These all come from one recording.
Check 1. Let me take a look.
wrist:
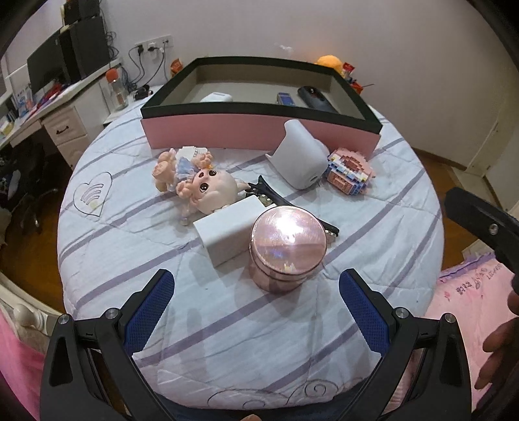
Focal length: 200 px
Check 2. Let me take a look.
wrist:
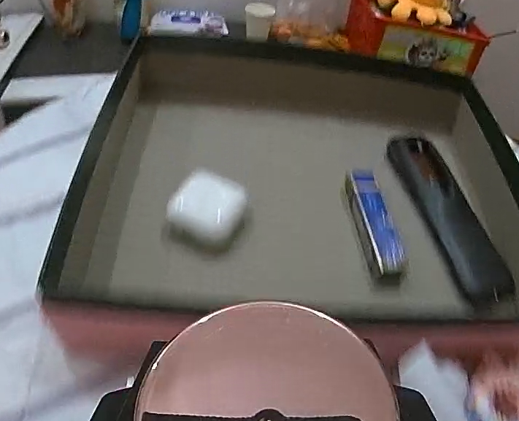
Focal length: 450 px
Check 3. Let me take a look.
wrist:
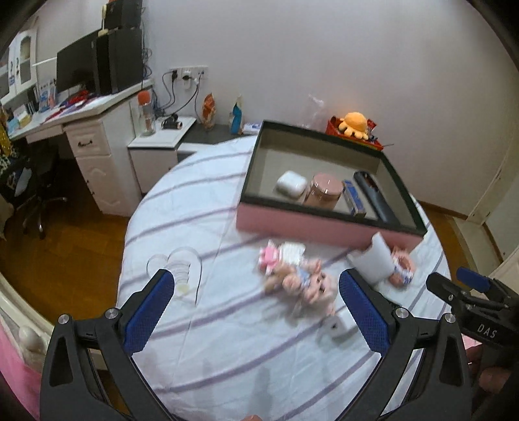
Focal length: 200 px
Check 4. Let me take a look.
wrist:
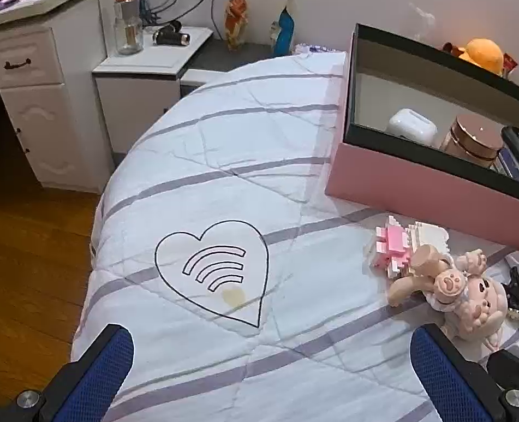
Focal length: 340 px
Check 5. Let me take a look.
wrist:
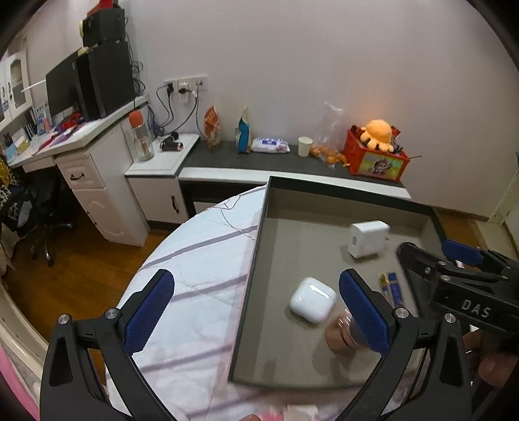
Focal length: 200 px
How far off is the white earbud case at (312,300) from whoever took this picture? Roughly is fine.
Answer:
0.18 m or so.
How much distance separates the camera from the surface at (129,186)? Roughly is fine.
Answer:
0.89 m or so.
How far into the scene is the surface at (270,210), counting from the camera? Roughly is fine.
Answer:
About 0.28 m from the camera.
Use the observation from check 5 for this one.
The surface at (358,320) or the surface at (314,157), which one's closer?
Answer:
Looks like the surface at (358,320).
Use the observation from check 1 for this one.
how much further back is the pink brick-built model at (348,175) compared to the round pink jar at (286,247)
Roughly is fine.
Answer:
Looks like 0.07 m.
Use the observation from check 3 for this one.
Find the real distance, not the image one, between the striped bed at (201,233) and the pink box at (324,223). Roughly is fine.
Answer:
Just about 0.15 m.
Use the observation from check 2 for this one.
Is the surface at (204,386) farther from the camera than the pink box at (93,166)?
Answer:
no
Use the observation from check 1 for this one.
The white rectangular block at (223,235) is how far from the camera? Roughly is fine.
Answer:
Looks like 0.13 m.
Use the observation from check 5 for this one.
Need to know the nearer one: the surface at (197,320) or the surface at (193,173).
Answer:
Should be the surface at (197,320).
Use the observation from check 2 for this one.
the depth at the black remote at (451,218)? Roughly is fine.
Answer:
Roughly 0.29 m.
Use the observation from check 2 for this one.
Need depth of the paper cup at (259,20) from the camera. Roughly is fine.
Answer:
Looks like 1.05 m.
